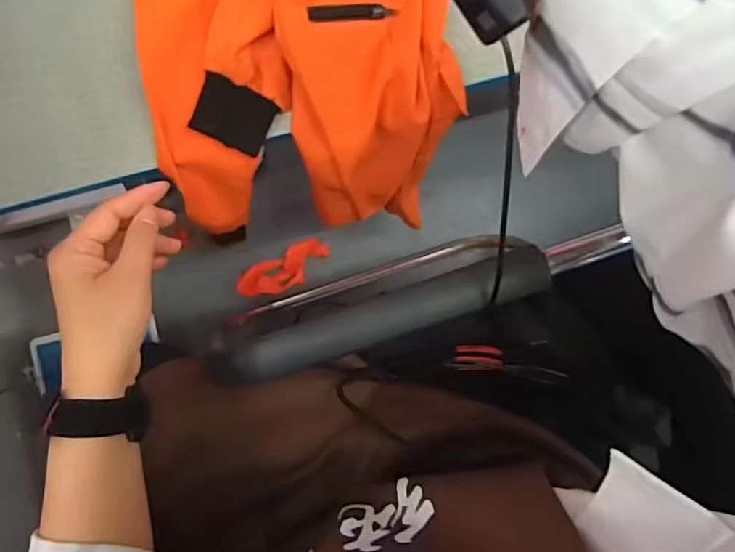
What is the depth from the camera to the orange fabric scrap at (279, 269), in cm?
101.3
